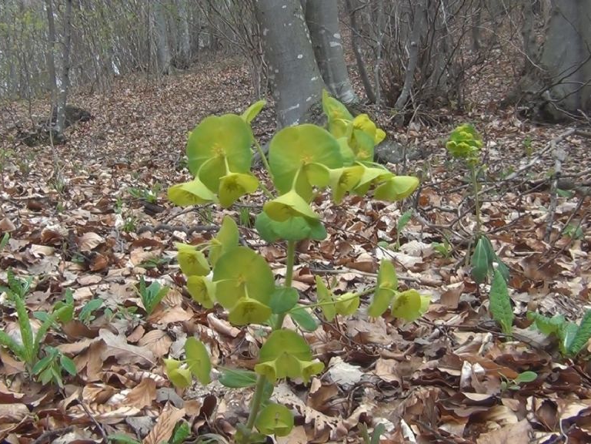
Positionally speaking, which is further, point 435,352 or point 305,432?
point 435,352

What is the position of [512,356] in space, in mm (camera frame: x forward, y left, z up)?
(1470, -592, -367)

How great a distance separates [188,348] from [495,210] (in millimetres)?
2652

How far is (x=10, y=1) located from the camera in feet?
62.6

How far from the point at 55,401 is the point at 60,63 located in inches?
675

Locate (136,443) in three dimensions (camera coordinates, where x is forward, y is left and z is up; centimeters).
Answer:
(108, 33, -46)

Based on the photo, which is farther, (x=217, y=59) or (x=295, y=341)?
(x=217, y=59)

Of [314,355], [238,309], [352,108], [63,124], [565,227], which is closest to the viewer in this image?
[238,309]

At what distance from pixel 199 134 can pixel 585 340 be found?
47.3 inches

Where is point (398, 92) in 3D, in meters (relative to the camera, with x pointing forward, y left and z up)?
(7.06, -1.36, 1.71)

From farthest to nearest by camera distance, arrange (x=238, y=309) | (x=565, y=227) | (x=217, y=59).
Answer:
(x=217, y=59)
(x=565, y=227)
(x=238, y=309)

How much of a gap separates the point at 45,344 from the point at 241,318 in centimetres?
106

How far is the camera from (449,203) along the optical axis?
3.39 m

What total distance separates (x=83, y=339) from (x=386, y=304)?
1.09 meters

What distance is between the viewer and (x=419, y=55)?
661 cm

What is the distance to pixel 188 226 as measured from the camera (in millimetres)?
2854

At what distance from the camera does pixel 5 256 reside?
7.38ft

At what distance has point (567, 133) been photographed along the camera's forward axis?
9.29 ft

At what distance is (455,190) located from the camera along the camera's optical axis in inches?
129

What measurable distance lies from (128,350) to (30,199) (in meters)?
2.32

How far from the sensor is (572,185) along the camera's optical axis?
283 cm

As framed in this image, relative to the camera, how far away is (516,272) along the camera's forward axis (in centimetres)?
212

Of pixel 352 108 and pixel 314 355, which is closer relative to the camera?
pixel 314 355
